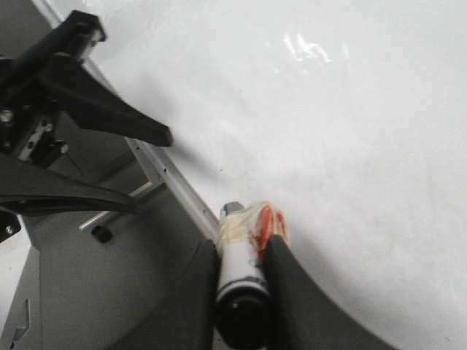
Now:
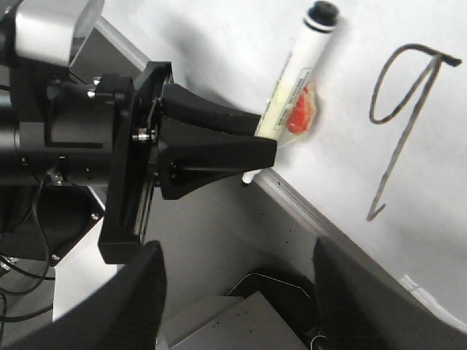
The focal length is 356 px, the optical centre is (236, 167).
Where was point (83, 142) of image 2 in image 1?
moved
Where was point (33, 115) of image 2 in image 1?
moved
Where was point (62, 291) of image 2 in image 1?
out of view
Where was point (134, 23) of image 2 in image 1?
[107, 59]
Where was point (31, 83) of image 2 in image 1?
moved
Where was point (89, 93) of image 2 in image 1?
moved
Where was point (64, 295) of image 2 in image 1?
out of view
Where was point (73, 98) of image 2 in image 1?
moved
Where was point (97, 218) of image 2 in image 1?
[11, 232]
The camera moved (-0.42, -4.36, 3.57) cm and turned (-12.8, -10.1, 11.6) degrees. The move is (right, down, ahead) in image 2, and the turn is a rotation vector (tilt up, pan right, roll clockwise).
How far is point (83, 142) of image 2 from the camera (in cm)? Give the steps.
Same point in image 1: it moved, so can't triangulate
Depth ≈ 19.1 cm
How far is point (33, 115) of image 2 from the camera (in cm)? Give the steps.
Same point in image 1: it moved, so can't triangulate
Depth ≈ 18.6 cm
